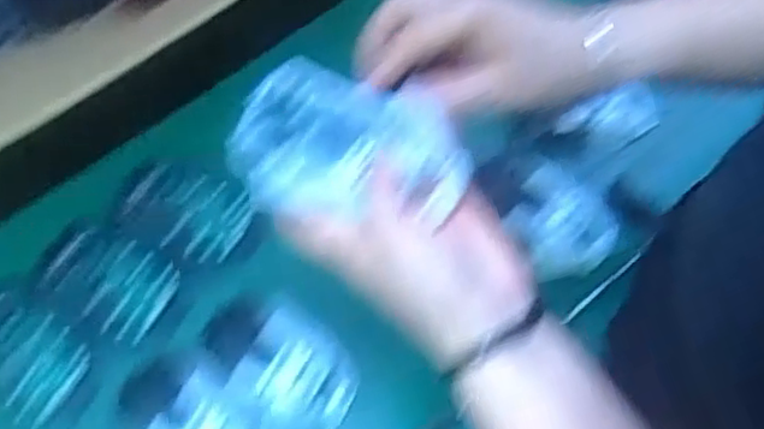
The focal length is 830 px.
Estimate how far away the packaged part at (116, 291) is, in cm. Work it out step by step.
Edge pixels: (41, 256), (174, 323)
True span ≈ 11.2 cm
Span in the image = √((174 - 41)² + (323 - 256)²) = 149 px
Depth = focal length · true span / span in the image = 830 · 11.2 / 149 = 62.4 cm
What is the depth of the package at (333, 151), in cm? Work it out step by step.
Edge pixels: (239, 119), (468, 188)
True span ≈ 12.2 cm
Span in the image = √((468 - 239)² + (188 - 119)²) = 239 px
Depth = focal length · true span / span in the image = 830 · 12.2 / 239 = 42.4 cm
